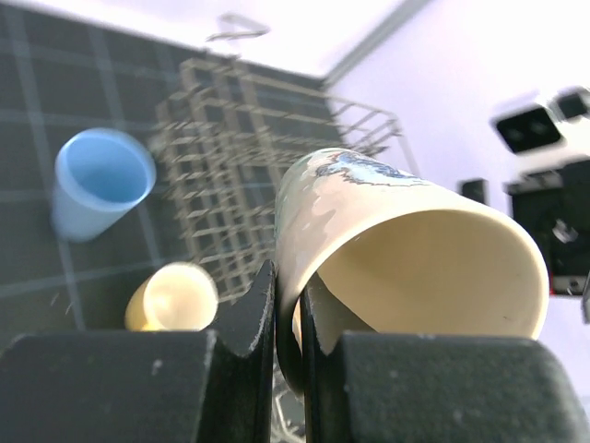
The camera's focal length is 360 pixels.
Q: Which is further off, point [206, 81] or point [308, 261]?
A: point [206, 81]
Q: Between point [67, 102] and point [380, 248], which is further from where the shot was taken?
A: point [67, 102]
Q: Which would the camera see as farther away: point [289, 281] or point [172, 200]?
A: point [172, 200]
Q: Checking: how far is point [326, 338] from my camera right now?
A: about 0.073 m
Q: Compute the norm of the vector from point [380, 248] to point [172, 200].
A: about 0.420 m
